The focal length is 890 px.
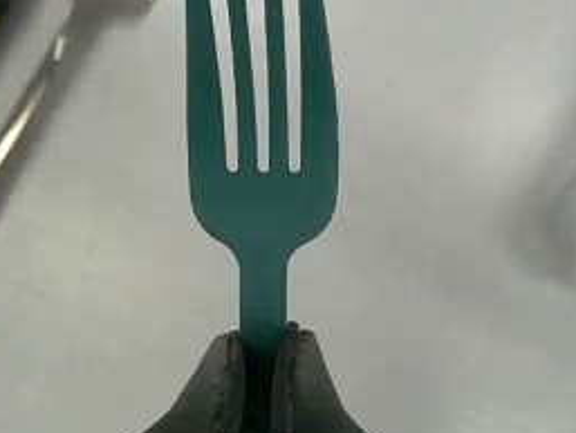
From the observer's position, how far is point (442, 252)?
266 millimetres

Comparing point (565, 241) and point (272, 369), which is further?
point (565, 241)

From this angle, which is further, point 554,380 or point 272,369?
point 554,380

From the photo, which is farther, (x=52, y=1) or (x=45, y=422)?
(x=45, y=422)

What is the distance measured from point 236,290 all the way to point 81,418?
2.52 inches

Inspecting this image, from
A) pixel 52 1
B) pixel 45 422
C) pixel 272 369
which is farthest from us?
pixel 45 422

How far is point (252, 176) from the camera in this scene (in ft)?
0.475

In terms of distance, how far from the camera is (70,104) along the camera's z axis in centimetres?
26.2

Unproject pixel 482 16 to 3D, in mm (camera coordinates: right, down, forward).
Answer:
(56, -57, 256)

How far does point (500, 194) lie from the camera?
0.263 meters

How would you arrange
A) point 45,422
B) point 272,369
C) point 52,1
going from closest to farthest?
1. point 272,369
2. point 52,1
3. point 45,422

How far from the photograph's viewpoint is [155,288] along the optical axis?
0.270m

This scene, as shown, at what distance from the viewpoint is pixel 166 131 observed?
26.3cm

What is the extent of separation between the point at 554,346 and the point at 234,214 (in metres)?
0.160

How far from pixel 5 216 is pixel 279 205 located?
0.149 metres

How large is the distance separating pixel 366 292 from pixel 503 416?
58 mm

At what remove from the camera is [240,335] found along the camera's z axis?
13.8cm

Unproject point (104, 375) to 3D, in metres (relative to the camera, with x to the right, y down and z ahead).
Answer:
(-0.057, 0.049, 0.275)

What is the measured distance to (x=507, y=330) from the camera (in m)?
0.269

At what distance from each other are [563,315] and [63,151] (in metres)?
0.158

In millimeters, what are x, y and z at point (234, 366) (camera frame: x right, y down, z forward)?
(-7, 21, 122)

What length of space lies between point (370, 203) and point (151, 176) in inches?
2.59

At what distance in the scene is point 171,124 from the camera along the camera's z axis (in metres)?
0.263
